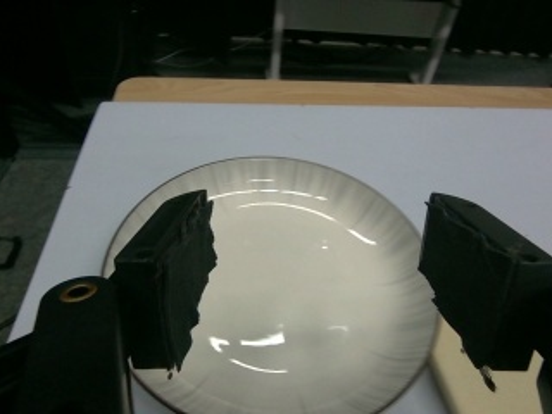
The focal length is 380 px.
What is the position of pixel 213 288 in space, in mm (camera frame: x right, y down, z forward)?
(-37, 48, 221)

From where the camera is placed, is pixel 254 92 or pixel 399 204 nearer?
pixel 399 204

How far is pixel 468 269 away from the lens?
79mm

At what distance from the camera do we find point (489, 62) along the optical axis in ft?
7.02

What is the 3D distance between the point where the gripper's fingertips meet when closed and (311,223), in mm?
148

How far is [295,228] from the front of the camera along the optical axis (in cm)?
25.7

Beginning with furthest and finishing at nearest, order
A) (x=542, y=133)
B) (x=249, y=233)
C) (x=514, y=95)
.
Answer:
(x=514, y=95)
(x=542, y=133)
(x=249, y=233)

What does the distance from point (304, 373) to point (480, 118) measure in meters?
0.36

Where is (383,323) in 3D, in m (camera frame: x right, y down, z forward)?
(0.060, 0.065, 0.207)

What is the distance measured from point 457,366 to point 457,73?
7.078 feet

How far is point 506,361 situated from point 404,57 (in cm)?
226.8

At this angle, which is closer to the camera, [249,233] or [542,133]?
[249,233]

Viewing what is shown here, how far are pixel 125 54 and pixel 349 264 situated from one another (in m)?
1.31

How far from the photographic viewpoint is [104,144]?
1.043ft

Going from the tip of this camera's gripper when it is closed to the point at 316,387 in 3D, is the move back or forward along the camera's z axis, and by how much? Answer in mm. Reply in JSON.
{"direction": "forward", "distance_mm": 68}

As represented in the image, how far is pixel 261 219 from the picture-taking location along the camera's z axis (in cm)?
26.1

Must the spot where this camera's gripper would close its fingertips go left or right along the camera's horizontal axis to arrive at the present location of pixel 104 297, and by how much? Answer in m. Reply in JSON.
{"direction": "left", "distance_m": 0.042}

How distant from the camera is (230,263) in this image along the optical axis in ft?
0.77

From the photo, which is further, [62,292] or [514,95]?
[514,95]

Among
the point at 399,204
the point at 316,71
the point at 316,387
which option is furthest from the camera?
the point at 316,71

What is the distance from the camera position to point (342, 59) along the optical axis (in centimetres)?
198.6

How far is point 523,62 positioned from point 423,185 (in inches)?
97.59

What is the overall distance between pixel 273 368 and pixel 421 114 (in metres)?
0.32

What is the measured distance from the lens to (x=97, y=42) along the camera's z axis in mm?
1208

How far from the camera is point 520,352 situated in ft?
0.23

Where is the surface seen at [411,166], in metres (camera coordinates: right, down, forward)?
(0.121, -0.036, 0.332)

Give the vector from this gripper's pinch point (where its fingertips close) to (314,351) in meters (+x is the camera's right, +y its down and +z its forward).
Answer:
(0.009, 0.069, 0.085)
